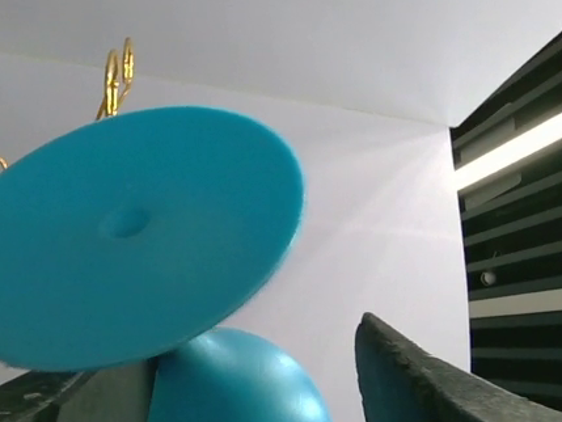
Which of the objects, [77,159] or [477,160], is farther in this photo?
[477,160]

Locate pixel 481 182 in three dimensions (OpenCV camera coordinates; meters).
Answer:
(1.150, -0.157, 3.012)

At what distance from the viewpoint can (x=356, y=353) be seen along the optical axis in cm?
14.9

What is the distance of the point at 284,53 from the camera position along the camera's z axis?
2.883ft

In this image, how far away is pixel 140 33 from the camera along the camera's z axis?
0.840 metres

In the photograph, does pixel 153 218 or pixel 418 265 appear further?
pixel 418 265

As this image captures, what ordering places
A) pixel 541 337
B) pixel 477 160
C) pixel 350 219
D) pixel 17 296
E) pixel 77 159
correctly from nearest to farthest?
pixel 17 296
pixel 77 159
pixel 350 219
pixel 541 337
pixel 477 160

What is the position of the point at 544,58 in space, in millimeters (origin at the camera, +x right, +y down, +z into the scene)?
(1354, -780, 2750)

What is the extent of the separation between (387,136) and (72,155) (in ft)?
3.102

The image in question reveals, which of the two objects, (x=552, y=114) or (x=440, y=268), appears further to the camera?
(x=552, y=114)

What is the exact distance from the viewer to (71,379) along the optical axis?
0.288 ft

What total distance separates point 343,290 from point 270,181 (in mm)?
808

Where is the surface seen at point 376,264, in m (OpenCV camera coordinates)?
(0.171, 0.096, 0.925)

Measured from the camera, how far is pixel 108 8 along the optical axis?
785 mm

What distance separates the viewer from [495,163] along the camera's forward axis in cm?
288.2

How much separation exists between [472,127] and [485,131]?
0.445ft

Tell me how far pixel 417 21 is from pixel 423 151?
0.295m

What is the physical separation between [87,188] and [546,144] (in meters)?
2.802

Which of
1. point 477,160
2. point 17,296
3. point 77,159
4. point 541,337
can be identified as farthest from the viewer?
point 477,160

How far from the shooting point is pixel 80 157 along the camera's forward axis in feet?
0.401

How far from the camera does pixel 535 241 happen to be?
2.631 m

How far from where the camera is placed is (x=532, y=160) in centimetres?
269.5

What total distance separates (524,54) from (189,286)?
93.0 centimetres
